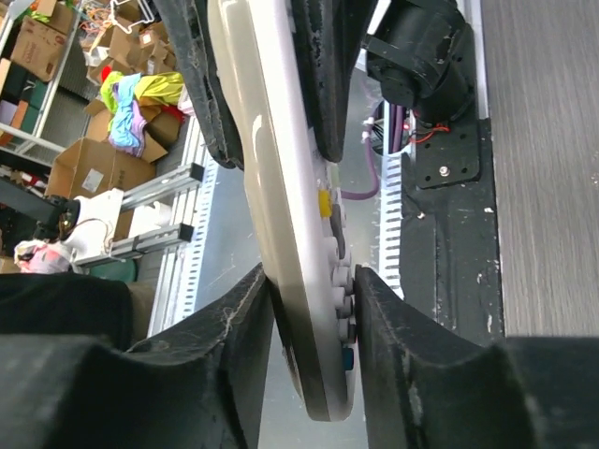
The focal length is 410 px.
Looking through the camera, the spot at [144, 97] is about 251cm away.
The spot at [502, 147] is at a depth of 40cm.
The camera's distance to the spot at [109, 341] is greater than its distance to the spot at [287, 313] by 75cm.
The camera is separated from the cardboard boxes at [82, 168] by 238cm.
Looking through the camera, the spot at [273, 307] is about 12cm away.
Compared with the spot at [219, 103], the spot at [85, 116] is farther from the lens by 351cm.
Between the spot at [287, 313] and the cardboard boxes at [82, 168], the distance is 261cm.
